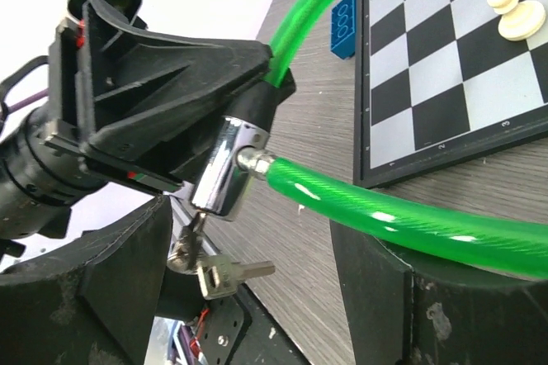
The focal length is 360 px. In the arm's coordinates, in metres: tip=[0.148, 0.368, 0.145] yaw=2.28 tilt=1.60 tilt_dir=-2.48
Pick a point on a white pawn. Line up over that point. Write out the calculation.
White pawn: at (524, 14)
Where the gripper would land: (250, 208)
Offset right in the image: about 0.114 m
Offset up in the image: about 0.096 m
Image right, in the arm's axes = (cos(yaw), sin(yaw)) = (cos(2.28), sin(2.28)) = (-0.651, 0.759)
Image up, in the arm's axes = (-sin(yaw), cos(yaw)) = (-0.759, -0.651)
Move = offset right * image right + offset up * image up = 0.114 * (-0.651, 0.759) + 0.096 * (-0.759, -0.651) = (-0.147, 0.024) m
Goal = tip + move = (0.148, 0.368) + (-0.147, 0.024) = (0.001, 0.392) m
Length of the move = sqrt((-0.147)^2 + 0.024^2) = 0.149 m
Lined up to begin with (within 0.02 m)? 0.149 >= 0.02, so no
